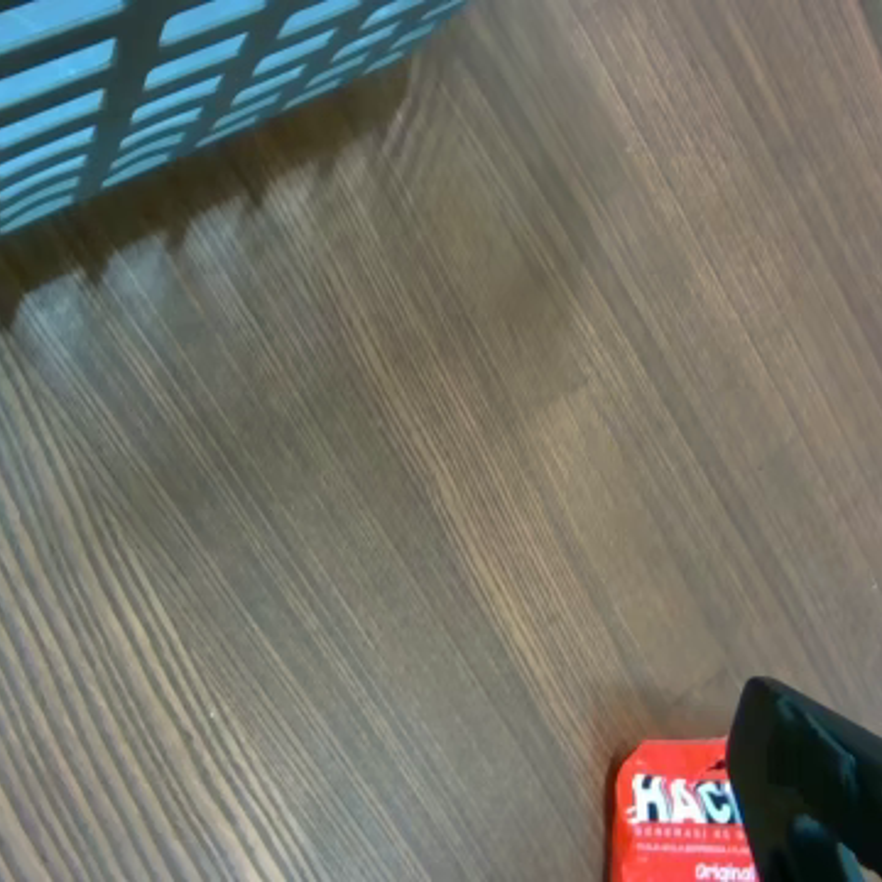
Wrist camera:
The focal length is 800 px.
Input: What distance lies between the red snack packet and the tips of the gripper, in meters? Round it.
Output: 0.34
